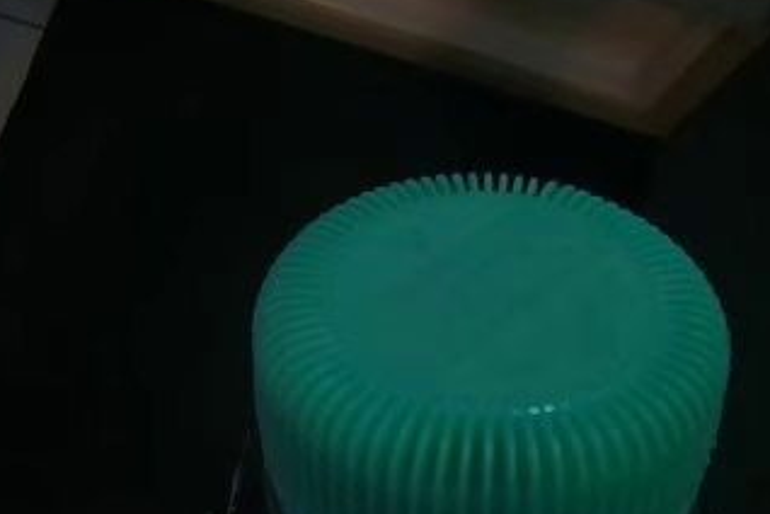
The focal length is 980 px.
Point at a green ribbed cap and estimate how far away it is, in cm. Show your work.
Pixel: (495, 355)
Edge pixels: (257, 410), (717, 410)
Apparent span = 717 − 257 = 460 px
Actual span ≈ 3.1 cm
Distance = focal length × actual span / apparent span = 980 × 3.1 / 460 = 6.6 cm
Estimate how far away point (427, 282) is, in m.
0.07
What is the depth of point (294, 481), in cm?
6.4
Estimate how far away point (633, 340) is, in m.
0.07
